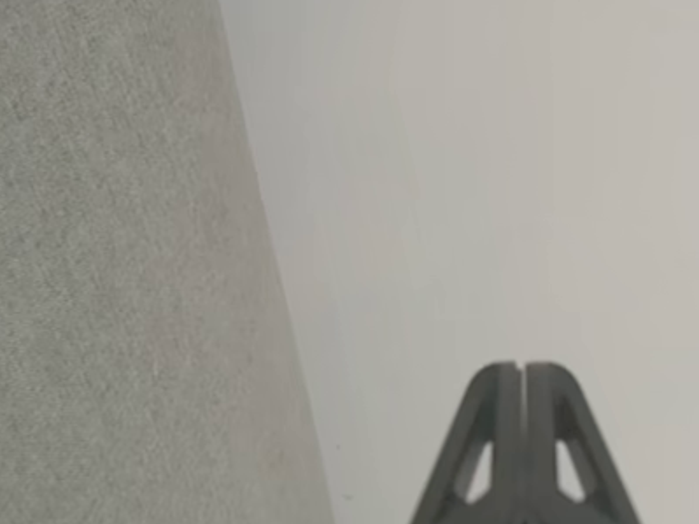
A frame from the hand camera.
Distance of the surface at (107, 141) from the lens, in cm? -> Around 28.0 centimetres.
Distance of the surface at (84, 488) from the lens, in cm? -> Around 26.0 centimetres.
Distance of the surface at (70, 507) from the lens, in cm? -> Around 25.3 centimetres.
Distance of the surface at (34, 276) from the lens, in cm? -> Around 24.2 centimetres.
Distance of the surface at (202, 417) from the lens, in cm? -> Around 33.5 centimetres.
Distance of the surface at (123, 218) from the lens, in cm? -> Around 28.5 centimetres.
